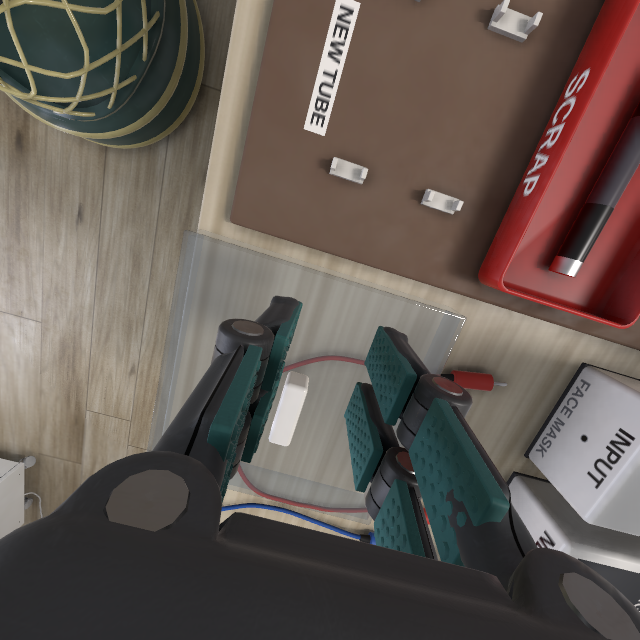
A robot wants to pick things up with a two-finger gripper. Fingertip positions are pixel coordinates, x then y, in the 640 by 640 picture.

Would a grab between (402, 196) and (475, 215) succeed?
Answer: Yes

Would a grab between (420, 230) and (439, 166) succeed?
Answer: Yes

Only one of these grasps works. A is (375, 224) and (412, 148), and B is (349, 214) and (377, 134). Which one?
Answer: B

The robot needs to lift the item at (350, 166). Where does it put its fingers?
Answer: [[312, 161], [383, 180]]

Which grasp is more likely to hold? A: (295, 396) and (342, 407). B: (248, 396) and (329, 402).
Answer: B

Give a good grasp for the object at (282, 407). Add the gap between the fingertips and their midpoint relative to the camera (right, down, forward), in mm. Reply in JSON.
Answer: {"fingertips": [[267, 387], [314, 400]], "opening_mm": 38, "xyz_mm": [-22, 58, 237]}

